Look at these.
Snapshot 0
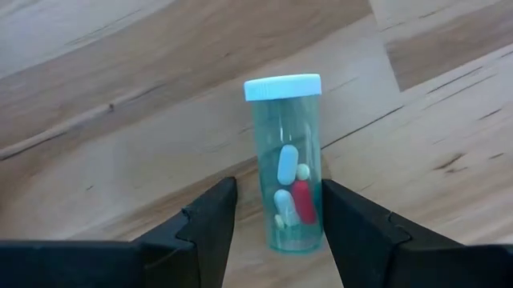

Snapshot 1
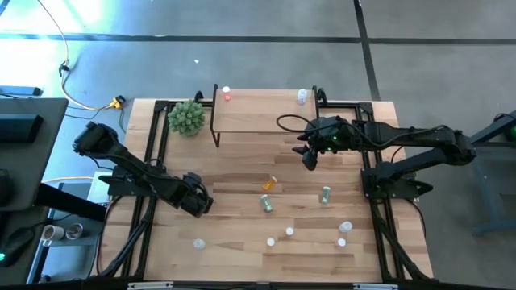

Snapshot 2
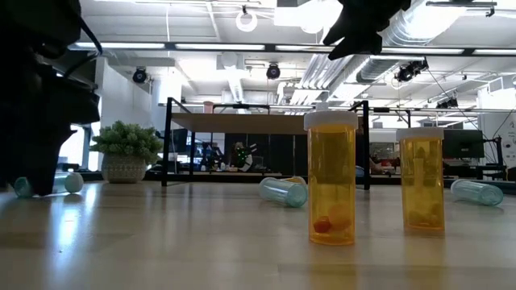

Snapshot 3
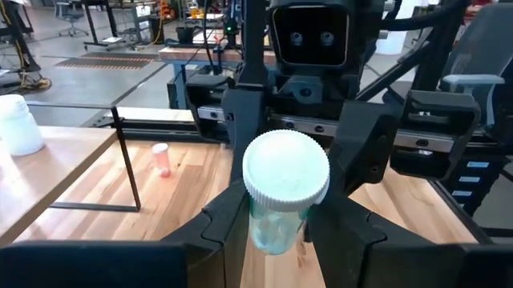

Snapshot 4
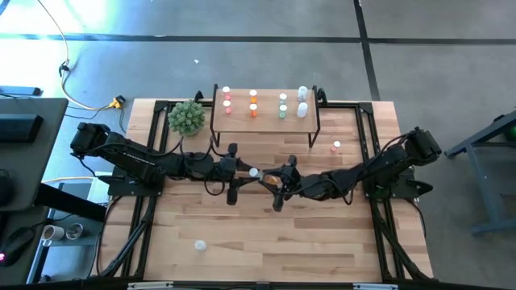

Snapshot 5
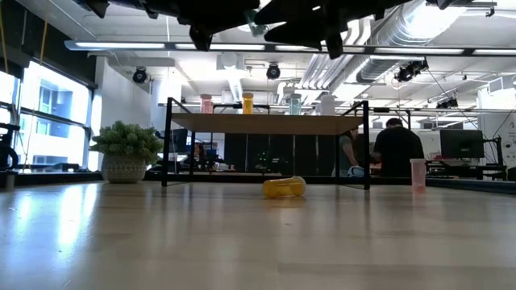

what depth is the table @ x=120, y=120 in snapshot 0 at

~116 mm

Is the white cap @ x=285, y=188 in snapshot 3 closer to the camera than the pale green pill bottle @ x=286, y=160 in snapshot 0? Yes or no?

yes

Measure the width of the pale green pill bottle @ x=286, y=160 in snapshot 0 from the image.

~25 mm

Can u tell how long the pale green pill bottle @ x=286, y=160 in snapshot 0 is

~69 mm

